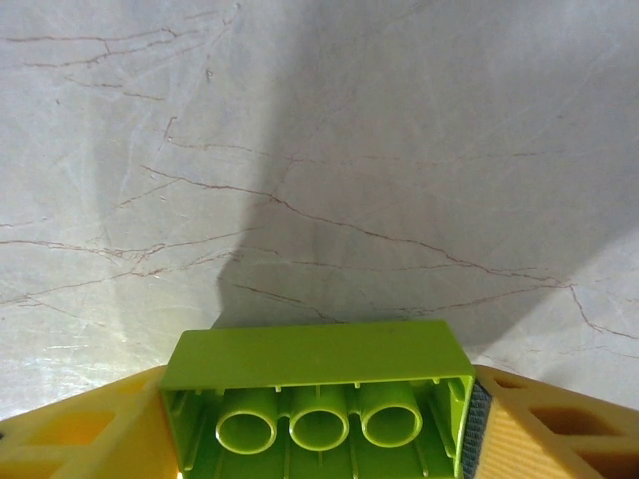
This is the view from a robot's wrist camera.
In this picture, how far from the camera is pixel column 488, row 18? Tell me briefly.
Roughly 2.9 in from the viewpoint.
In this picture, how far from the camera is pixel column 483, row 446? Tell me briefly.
Roughly 2.9 in from the viewpoint.
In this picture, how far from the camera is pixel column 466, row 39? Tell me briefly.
Roughly 3.0 in from the viewpoint.
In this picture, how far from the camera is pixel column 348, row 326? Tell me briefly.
Roughly 3.7 in from the viewpoint.
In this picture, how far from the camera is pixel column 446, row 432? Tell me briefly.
Roughly 3.4 in from the viewpoint.
